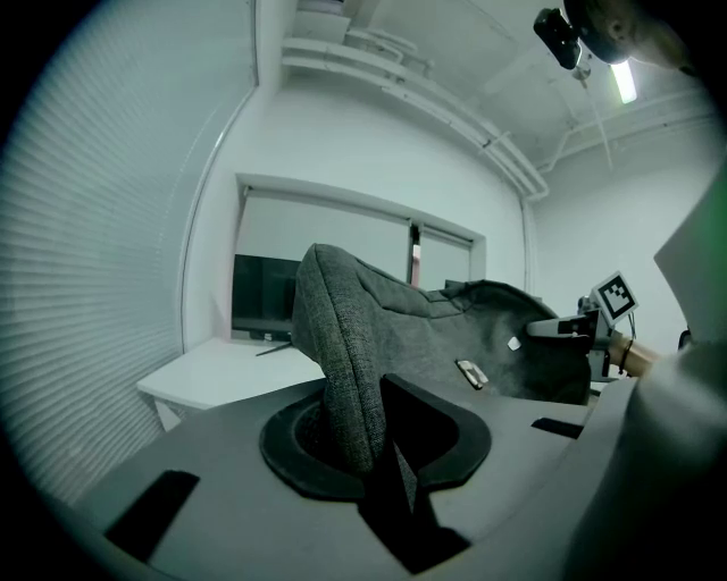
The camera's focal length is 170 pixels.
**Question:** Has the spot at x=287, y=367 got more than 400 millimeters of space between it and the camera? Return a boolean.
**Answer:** true

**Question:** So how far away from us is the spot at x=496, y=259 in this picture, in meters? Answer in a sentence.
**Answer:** The distance from the camera to the spot at x=496, y=259 is 1.597 meters.

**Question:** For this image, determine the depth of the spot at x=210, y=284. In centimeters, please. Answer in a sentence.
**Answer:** In this image, the depth of the spot at x=210, y=284 is roughly 76.2 centimeters.

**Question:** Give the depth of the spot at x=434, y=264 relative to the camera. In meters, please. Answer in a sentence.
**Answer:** The spot at x=434, y=264 has a depth from the camera of 1.531 meters.

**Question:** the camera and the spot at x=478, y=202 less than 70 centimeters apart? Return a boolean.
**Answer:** false

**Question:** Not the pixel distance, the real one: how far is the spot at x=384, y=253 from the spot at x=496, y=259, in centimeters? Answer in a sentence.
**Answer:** The Euclidean distance from the spot at x=384, y=253 to the spot at x=496, y=259 measures 131.9 centimeters.

